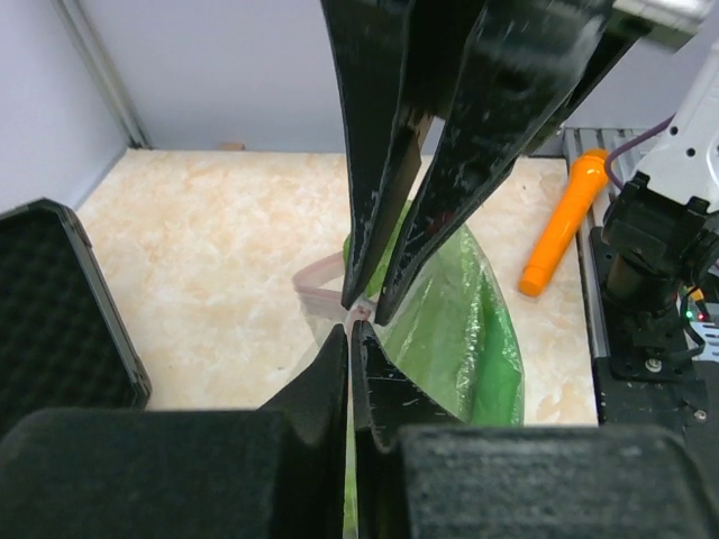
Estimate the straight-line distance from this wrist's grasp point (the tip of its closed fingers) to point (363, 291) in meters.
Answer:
0.03

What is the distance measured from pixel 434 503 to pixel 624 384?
48.8 centimetres

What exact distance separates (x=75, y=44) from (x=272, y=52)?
309 millimetres

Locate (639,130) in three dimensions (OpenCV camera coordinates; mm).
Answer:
(408, -202, 706)

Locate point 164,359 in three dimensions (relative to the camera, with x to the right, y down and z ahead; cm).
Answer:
(-21.3, 9.9, 52.7)

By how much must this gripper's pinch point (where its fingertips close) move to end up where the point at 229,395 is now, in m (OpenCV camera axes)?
(-0.129, 0.108, 0.338)

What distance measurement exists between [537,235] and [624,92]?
0.890 feet

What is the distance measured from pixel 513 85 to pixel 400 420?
2.64 inches

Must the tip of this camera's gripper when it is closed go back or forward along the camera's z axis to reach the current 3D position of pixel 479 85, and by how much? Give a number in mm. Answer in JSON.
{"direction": "back", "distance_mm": 50}

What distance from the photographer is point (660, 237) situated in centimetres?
39.5

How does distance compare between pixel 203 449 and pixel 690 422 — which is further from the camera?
pixel 690 422

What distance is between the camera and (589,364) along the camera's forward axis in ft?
1.54

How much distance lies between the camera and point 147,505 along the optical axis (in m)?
0.03

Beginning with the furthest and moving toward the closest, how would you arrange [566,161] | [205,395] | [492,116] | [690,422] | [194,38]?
[194,38], [566,161], [205,395], [690,422], [492,116]

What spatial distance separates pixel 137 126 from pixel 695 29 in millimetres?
932

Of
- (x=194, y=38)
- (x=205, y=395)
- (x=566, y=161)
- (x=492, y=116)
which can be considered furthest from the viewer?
(x=194, y=38)

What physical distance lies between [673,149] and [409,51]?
36.3 cm

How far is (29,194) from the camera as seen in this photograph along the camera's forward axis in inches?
26.85

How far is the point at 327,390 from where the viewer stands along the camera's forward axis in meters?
0.09

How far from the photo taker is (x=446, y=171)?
0.13 meters

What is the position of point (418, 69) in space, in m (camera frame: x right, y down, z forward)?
(0.014, -0.046, 0.112)

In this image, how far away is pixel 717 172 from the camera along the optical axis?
1.185ft

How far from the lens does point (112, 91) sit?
2.637ft

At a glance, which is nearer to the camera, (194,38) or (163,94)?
(194,38)

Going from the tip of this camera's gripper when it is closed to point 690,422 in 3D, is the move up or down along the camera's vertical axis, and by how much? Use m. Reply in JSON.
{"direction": "down", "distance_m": 0.112}

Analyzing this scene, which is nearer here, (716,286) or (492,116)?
(492,116)

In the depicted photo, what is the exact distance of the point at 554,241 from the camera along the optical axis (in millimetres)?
540
